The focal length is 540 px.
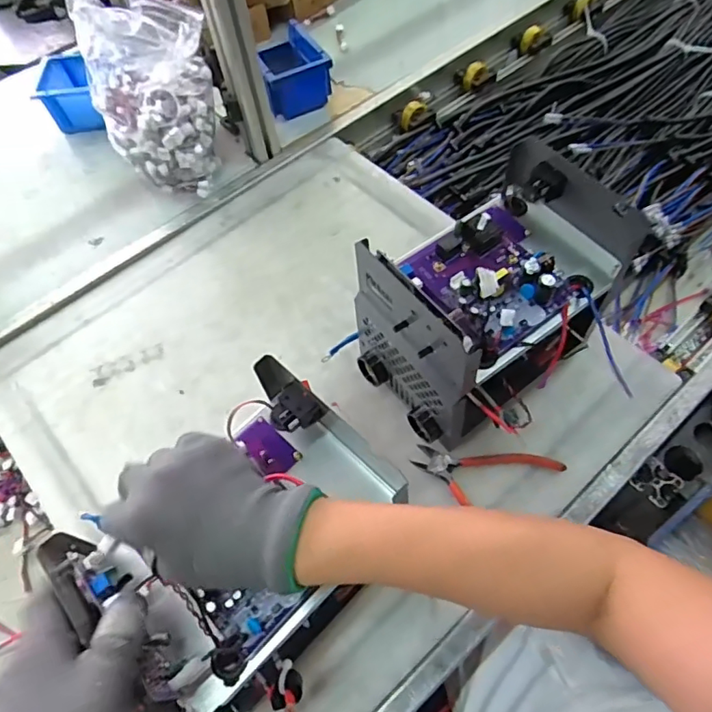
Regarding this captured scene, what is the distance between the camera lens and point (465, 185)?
792 mm

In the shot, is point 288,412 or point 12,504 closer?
point 288,412

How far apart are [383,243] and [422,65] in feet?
1.313

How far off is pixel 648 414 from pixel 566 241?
200 mm

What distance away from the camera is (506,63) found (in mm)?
953

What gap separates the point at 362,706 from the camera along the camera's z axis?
0.464 metres

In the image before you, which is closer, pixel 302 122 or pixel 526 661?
pixel 526 661

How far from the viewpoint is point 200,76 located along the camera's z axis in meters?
0.743

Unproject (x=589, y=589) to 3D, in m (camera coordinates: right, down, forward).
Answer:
(0.128, 0.128, 0.290)

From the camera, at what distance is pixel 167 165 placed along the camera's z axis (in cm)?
73.3

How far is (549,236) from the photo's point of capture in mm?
527

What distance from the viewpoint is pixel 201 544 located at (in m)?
0.319

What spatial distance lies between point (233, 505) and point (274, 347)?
0.324 metres

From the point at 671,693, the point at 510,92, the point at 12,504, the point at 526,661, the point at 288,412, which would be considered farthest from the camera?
the point at 510,92

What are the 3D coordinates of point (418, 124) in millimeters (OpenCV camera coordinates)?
(100, -370, 879)

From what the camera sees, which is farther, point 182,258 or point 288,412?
point 182,258

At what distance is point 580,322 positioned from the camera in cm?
57.7

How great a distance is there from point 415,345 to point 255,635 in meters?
0.259

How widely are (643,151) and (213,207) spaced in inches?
25.20

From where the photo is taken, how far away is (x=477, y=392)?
1.756 feet

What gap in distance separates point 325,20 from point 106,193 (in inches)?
19.71

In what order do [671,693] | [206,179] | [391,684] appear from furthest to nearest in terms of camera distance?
1. [206,179]
2. [391,684]
3. [671,693]

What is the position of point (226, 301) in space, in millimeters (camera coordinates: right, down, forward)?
(-162, -67, 681)
